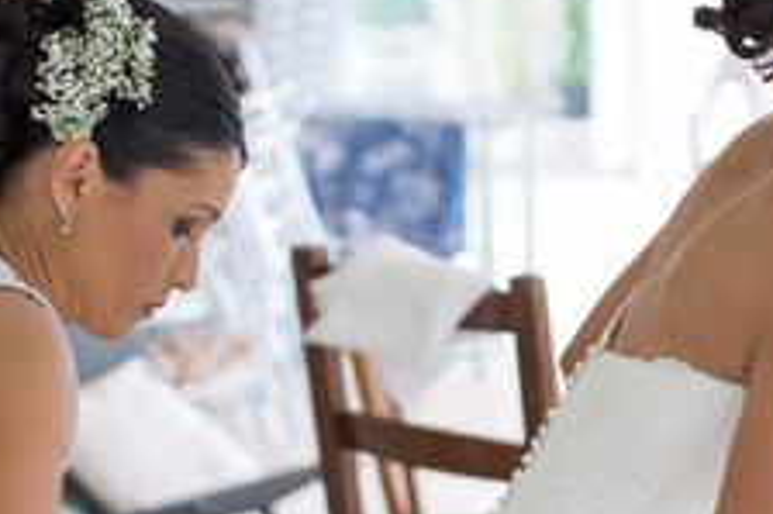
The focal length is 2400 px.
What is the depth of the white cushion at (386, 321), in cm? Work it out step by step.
Opposite edges: (314, 283), (442, 368)
Physical size ≈ 21.3 cm
Size in pixels = √((442 - 314)² + (368 - 283)²) = 154 px
Distance from the camera = focal length · physical size / size in pixels = 2400 · 21.3 / 154 = 331.9 cm
